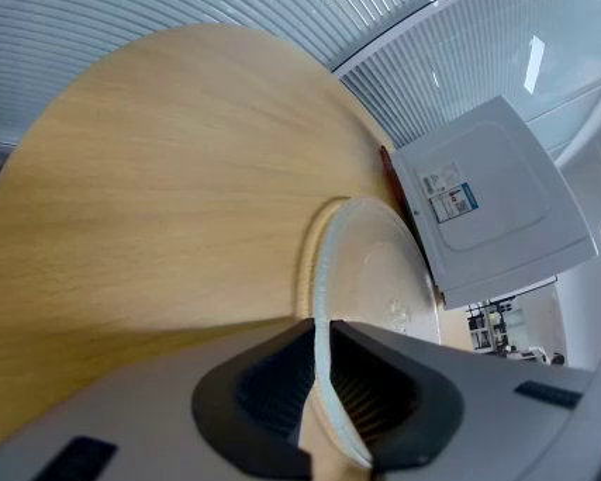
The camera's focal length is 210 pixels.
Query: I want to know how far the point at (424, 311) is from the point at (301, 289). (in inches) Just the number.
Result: 8.2
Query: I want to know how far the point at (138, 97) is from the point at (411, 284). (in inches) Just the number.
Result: 11.8
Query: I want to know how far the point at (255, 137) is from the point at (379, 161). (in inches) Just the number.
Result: 12.1
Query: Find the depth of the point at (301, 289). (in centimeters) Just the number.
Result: 12.3
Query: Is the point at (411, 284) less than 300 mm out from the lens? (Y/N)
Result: Y.
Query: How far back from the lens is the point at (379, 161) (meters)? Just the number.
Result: 0.371
